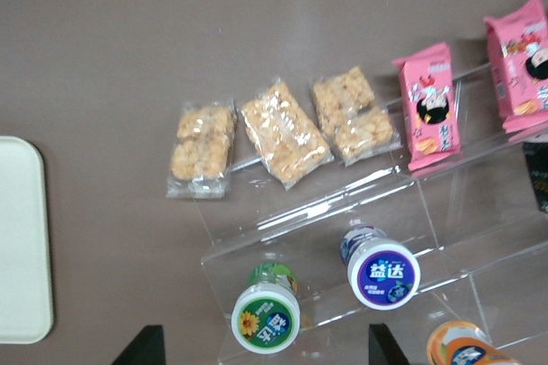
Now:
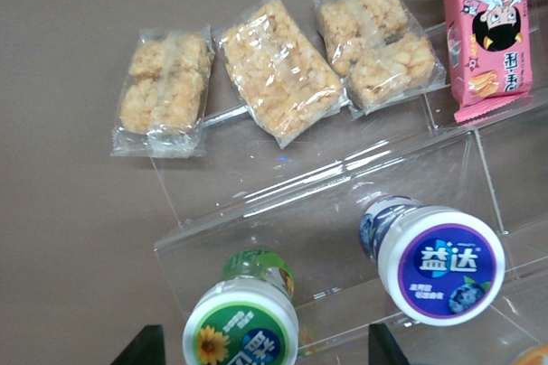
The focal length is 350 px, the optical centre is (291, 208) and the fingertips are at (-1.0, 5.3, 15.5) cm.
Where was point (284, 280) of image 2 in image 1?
[290, 283]
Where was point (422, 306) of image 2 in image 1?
[372, 298]
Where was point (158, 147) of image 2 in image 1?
[199, 190]
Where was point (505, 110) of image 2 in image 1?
[442, 163]
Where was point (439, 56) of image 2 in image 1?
[398, 120]
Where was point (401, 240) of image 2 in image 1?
[358, 260]
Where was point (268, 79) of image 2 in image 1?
[276, 140]
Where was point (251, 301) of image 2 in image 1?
[271, 296]
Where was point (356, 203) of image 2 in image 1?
[338, 230]
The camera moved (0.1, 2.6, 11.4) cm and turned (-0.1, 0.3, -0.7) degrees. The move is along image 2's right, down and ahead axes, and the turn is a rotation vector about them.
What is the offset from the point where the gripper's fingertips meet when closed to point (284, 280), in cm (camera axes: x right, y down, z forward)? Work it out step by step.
Match in image 1: (290, 283)
Lens distortion: small
Corrected for the turn = (290, 283) rotated by (0.1, -0.3, 0.7) degrees = (287, 282)
Parallax in x = 287 - 284 = 3 px, too small to triangulate
Depth ≈ 22.0 cm
Right of the camera = (x - centre x) × depth / focal length = (284 - 291) × 22.0 / 350 = -0.4 cm
Down from the camera = (y - centre y) × depth / focal length = (280 - 208) × 22.0 / 350 = 4.5 cm
Offset = (right, down, depth) - fingertips = (-0.4, 4.5, 22.0) - (-1.0, 5.3, 15.5) = (0.6, -0.8, 6.5) cm
Is that point where the fingertips would close? no
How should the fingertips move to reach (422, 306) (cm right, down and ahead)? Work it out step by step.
Match in image 1: (372, 298)
Lens distortion: small
Corrected for the turn = (372, 298) rotated by (0.1, -0.3, 0.7) degrees = (369, 298)
Parallax in x = 369 - 422 = -53 px
Pixels from centre = 369 - 291 = 78 px
Depth = (focal length × move right - pixels from centre × move ahead) / parallax = (350 × 0.1 - 78 × 11.4) / (-53) = (35 - 889.2) / (-53) = -854.2 / (-53) = 16.1 cm
Right of the camera = (x - centre x) × depth / focal length = (422 - 291) × 16.1 / 350 = 6.0 cm
Down from the camera = (y - centre y) × depth / focal length = (306 - 208) × 16.1 / 350 = 4.5 cm
Offset = (right, down, depth) - fingertips = (6.0, 4.5, 16.1) - (-1.0, 5.3, 15.5) = (7.0, -0.8, 0.6) cm
Is that point where the fingertips would close? no
